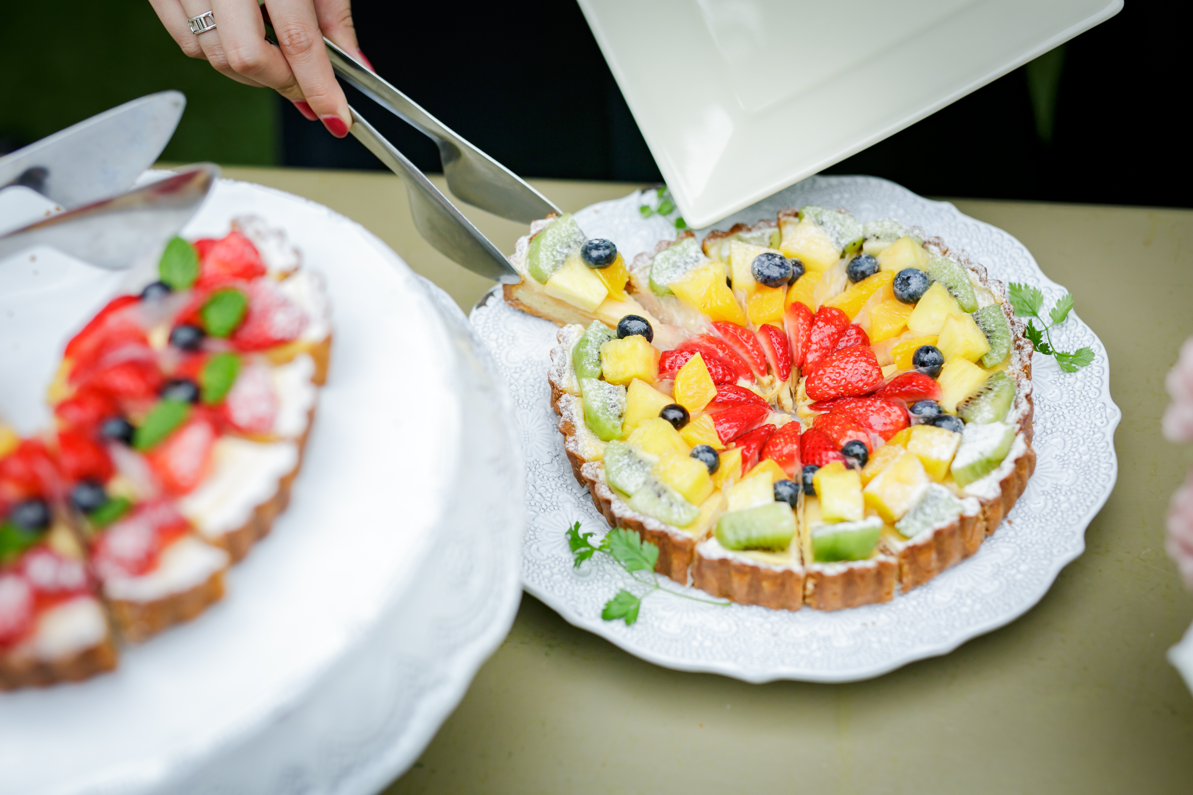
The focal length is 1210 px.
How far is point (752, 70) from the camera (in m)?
0.681
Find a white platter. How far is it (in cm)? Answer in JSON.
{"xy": [810, 629], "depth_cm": 52.9}
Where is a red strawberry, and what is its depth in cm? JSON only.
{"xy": [845, 374], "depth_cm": 62.6}
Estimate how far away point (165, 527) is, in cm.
39.2
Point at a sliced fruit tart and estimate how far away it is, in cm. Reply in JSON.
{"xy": [789, 399], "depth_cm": 66.4}
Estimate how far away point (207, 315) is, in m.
0.425
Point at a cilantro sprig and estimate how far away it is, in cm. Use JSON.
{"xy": [630, 563], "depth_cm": 54.3}
